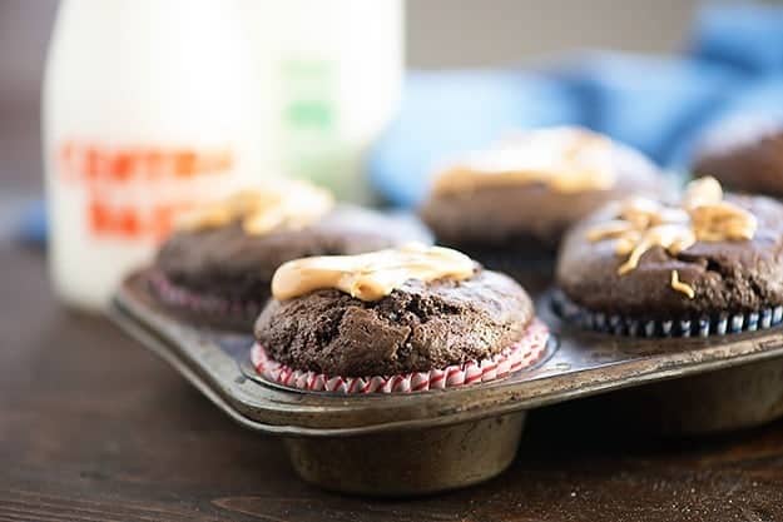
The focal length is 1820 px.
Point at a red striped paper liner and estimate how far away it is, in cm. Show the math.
Position in the image: (411, 379)
Edges: (263, 377), (539, 359)
Size in the image = sqrt((539 - 263)^2 + (377 - 359)^2) = 277 px
Actual size: about 6.6 cm
Distance from the camera = focal length * actual size / size in the image = 1820 * 6.6 / 277 = 43.4 cm
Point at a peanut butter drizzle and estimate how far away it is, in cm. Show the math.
Position in the image: (370, 272)
Edges: (272, 282), (472, 262)
Size in the image = sqrt((472 - 272)^2 + (282 - 262)^2) = 201 px
Actual size: about 5.0 cm
Distance from the camera = focal length * actual size / size in the image = 1820 * 5.0 / 201 = 45.3 cm
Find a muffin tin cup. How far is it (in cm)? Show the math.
Position in the image: (410, 457)
Edges: (295, 467), (518, 445)
Size in the image = sqrt((518 - 295)^2 + (467 - 445)^2) = 224 px
Actual size: about 5.5 cm
Distance from the camera = focal length * actual size / size in the image = 1820 * 5.5 / 224 = 44.7 cm
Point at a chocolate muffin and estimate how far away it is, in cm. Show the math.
Position in the image: (394, 323)
Edges: (256, 326), (541, 323)
Size in the image = sqrt((541 - 256)^2 + (326 - 323)^2) = 285 px
Actual size: about 6.9 cm
Distance from the camera = focal length * actual size / size in the image = 1820 * 6.9 / 285 = 44.1 cm
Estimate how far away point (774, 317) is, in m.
0.470
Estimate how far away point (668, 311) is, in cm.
46.6
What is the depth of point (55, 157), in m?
0.635
